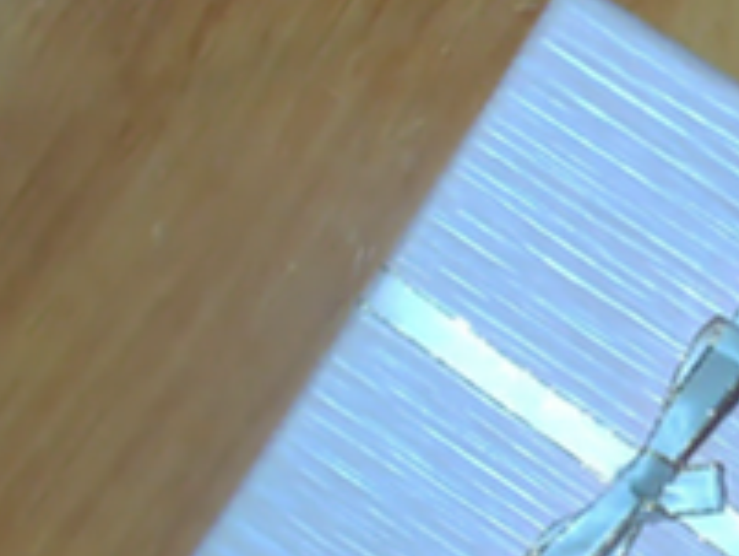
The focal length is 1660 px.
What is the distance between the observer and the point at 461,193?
347mm

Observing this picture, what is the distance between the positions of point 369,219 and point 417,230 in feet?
0.273

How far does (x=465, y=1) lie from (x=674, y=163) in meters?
0.112

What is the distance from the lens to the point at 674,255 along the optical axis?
0.333 m

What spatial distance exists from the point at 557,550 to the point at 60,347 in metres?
0.168

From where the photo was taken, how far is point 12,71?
0.460 meters

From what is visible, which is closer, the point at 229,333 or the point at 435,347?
the point at 435,347

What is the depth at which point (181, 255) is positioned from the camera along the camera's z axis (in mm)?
444

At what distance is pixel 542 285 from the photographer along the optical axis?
34.0 centimetres

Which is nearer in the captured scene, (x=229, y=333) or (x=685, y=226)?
(x=685, y=226)

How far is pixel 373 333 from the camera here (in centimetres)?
35.0

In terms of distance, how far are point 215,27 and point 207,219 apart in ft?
0.160

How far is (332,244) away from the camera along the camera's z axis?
43.4 cm

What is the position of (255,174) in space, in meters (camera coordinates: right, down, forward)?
(-0.028, -0.026, 0.441)

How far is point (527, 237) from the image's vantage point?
0.342 metres

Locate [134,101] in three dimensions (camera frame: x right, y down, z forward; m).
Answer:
(-0.058, -0.044, 0.451)

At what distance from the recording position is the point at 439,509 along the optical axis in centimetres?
34.2

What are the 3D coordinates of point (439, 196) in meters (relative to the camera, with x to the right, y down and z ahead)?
(0.014, -0.017, 0.349)

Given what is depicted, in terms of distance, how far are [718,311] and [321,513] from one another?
9.2 centimetres

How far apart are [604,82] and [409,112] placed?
0.098 m
